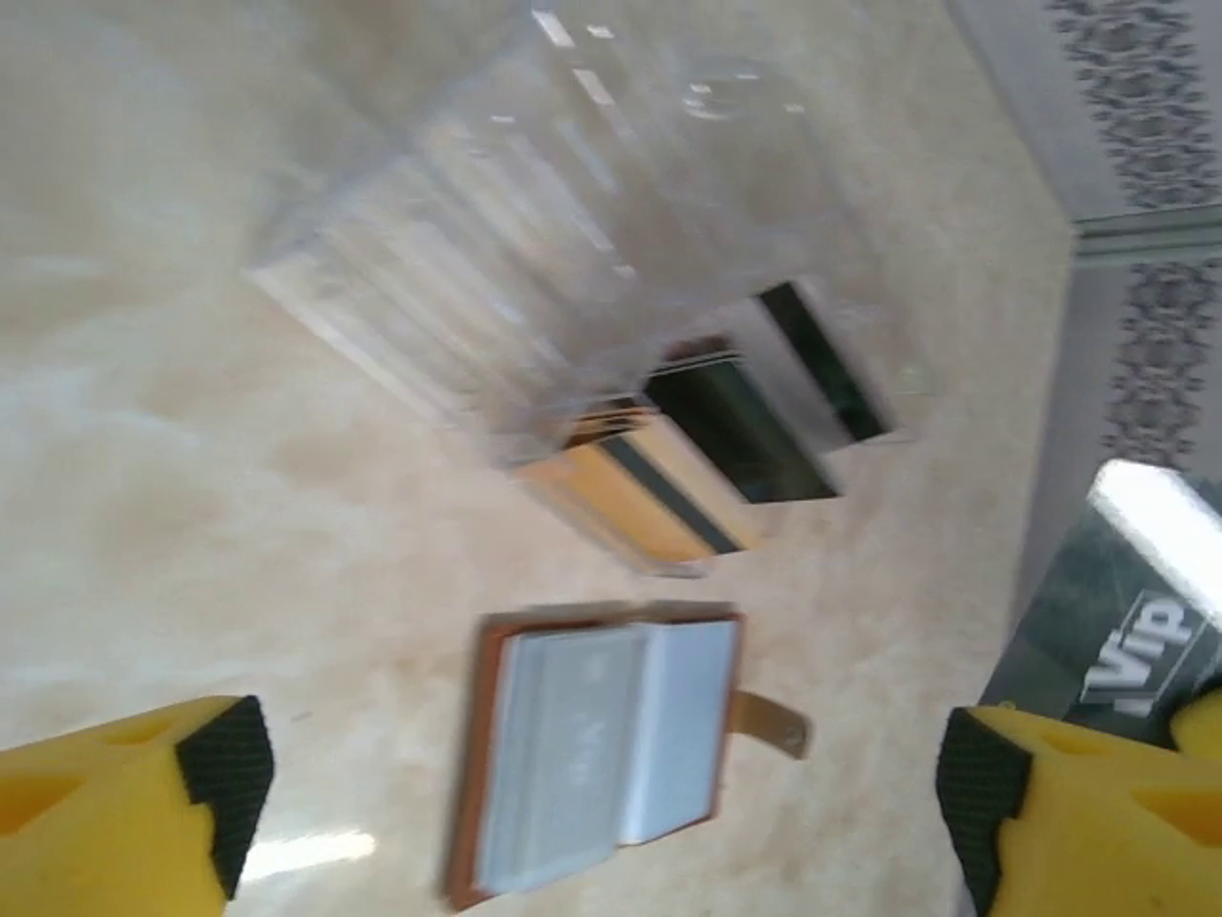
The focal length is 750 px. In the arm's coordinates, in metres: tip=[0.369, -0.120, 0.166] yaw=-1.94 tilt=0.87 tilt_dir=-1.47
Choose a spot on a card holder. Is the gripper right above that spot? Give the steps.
Card holder: at (552, 211)
Spot straight below the gripper: (191, 550)
Error right in the image ≈ 0.123 m
Error up in the image ≈ 0.107 m
Image right, in the arm's axes = (cos(yaw), sin(yaw)) = (cos(-1.94), sin(-1.94)) = (-0.361, -0.933)
Image up, in the arm's axes = (-sin(yaw), cos(yaw)) = (0.933, -0.361)
Move = error right × image right + error up × image up = 0.123 × (-0.361, -0.933) + 0.107 × (0.933, -0.361) = (0.055, -0.153) m
Goal = tip + move = (0.369, -0.120) + (0.055, -0.153) = (0.424, -0.273) m
Distance to move = √(0.055² + (-0.153)²) = 0.163 m
Lined up (within 0.02 m)? 0.163 ≥ 0.02, so no
